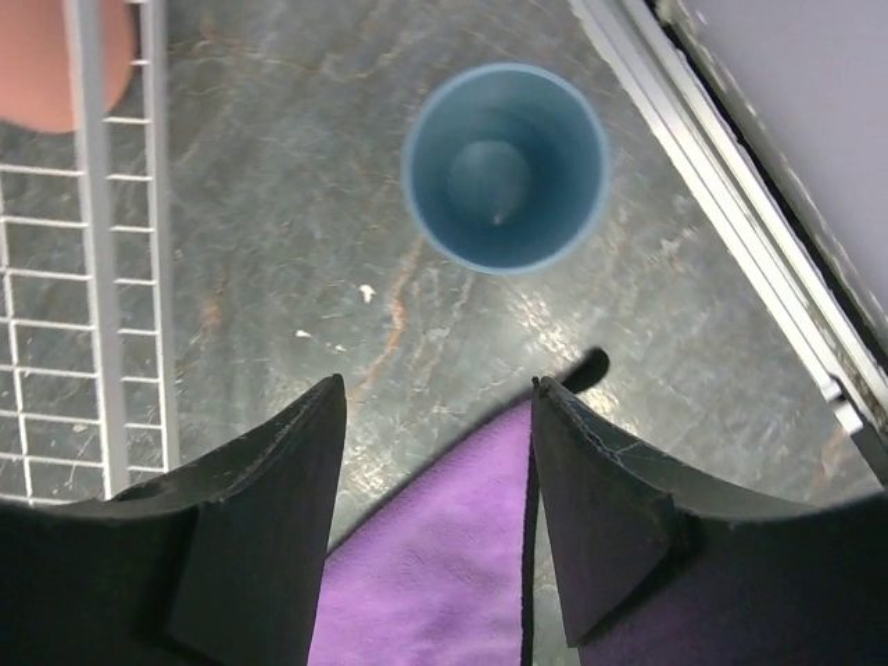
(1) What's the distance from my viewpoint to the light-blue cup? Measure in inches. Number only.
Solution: 11.9
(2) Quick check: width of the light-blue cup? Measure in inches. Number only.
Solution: 3.1
